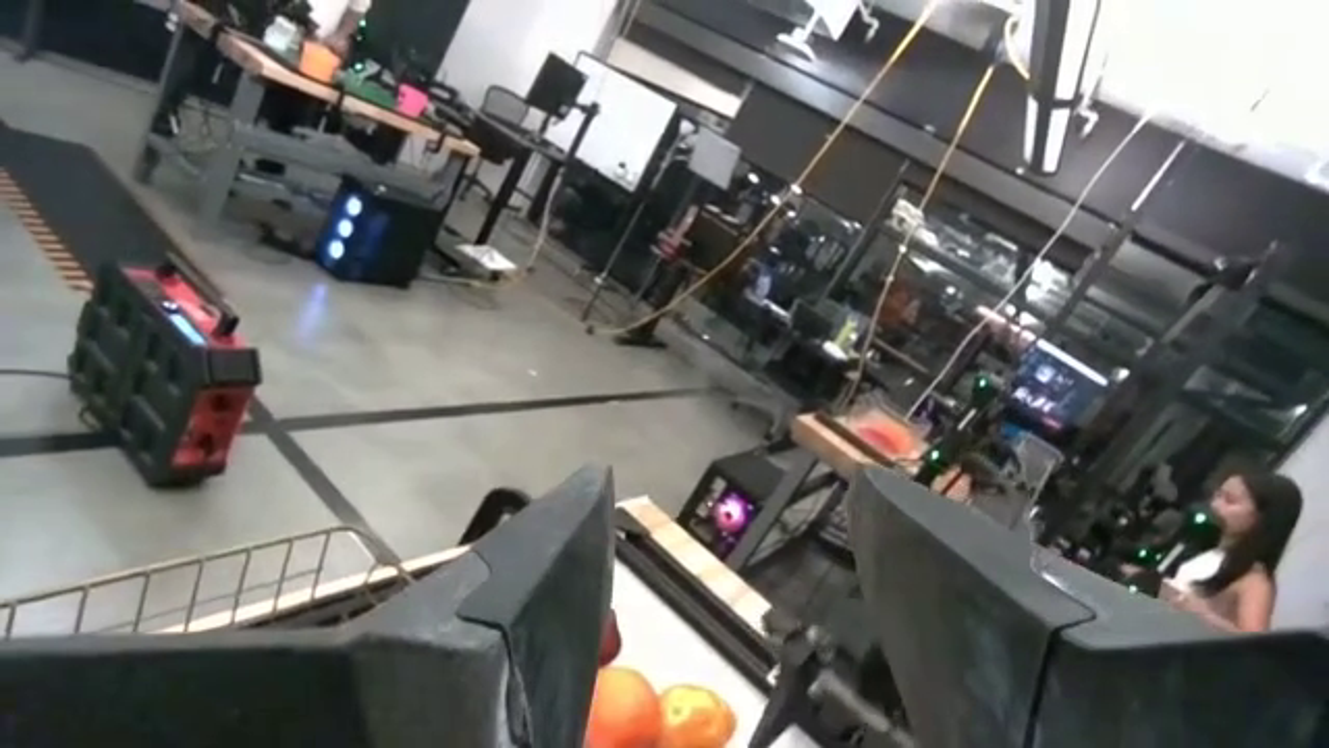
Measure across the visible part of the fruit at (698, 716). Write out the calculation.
Real span: about 6.9 cm
Edges: (663, 716), (734, 716)
Span in the image = 734 - 663 = 71 px
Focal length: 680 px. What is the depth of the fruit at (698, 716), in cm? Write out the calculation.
Distance = focal length * real span / span in the image = 680 * 6.9 / 71 = 66.1 cm
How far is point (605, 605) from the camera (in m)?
0.097
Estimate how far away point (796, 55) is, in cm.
497.5
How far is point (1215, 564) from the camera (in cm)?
158.3
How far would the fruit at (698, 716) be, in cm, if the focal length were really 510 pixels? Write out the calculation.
Distance = focal length * real span / span in the image = 510 * 6.9 / 71 = 49.6 cm
